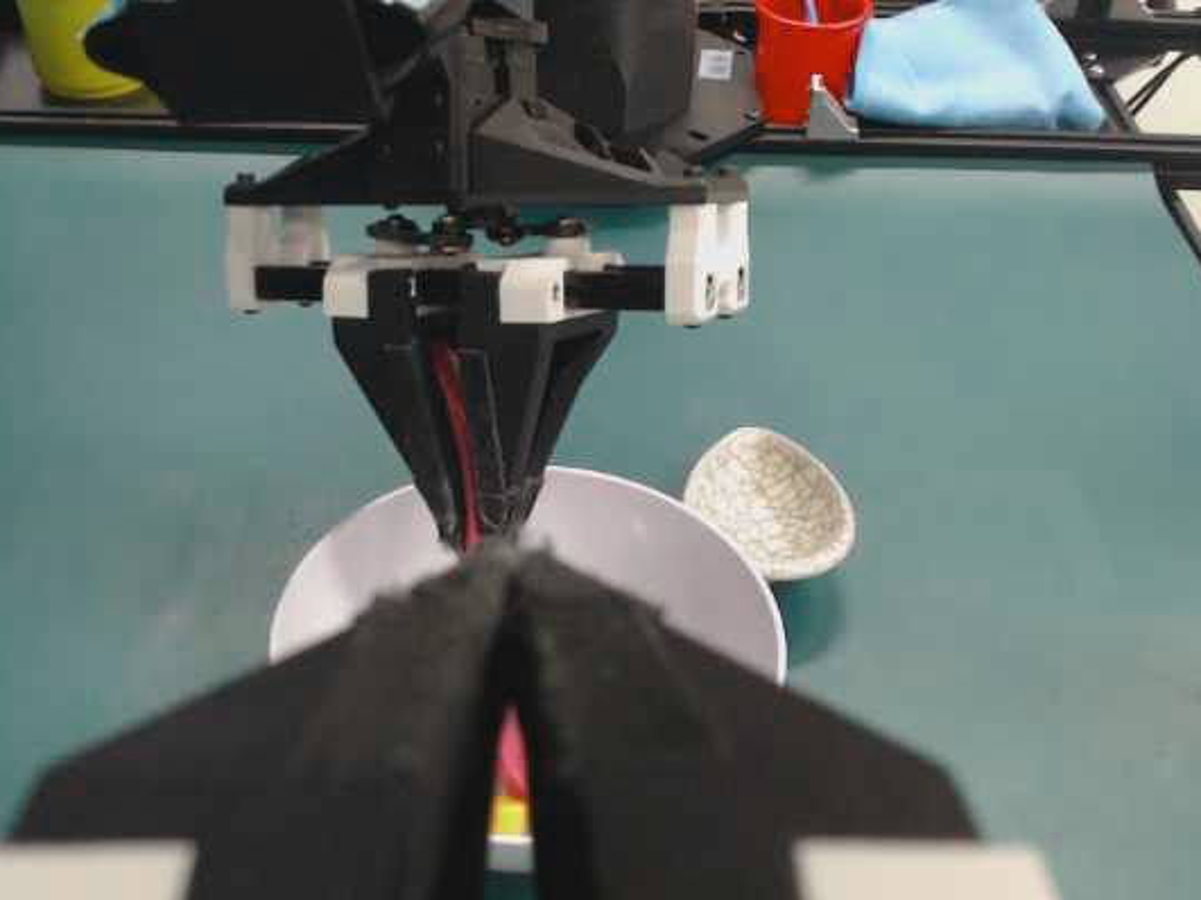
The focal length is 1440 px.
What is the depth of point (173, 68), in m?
0.283
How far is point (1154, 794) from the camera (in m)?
0.448
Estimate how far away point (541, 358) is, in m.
0.338
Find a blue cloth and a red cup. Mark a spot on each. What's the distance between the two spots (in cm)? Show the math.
Blue cloth: pixel (973, 64), depth ~ 78.3 cm
Red cup: pixel (808, 50), depth ~ 75.0 cm
Difference in the image plane ~ 9.7 cm
Depth difference = 78.3 - 75.0 = 3.3 cm
Distance = sqrt(difference in the image plane**2 + depth difference**2) = sqrt(9.7**2 + 3.3**2) = 10.2 cm
